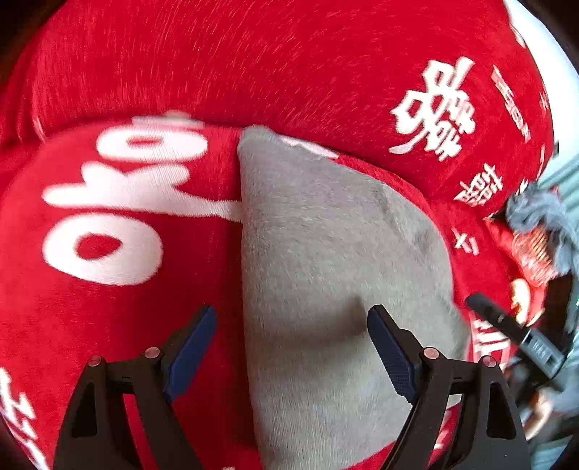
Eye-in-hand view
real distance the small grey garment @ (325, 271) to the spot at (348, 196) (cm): 8.8
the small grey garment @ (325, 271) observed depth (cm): 12.8
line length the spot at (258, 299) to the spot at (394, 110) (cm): 26.8
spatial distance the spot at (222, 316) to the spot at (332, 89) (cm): 24.0
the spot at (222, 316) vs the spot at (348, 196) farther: spot at (348, 196)
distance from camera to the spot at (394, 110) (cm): 22.0
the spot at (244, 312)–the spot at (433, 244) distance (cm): 19.4
